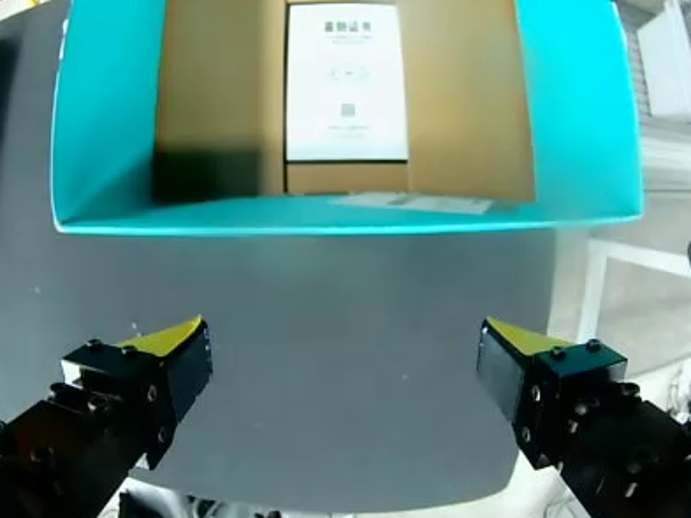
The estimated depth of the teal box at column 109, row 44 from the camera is 9 inches.
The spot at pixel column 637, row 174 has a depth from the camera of 8 inches.
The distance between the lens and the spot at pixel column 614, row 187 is 9 inches.
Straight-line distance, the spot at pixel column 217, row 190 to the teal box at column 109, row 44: 7 inches.
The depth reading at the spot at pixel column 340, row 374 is 15 inches.
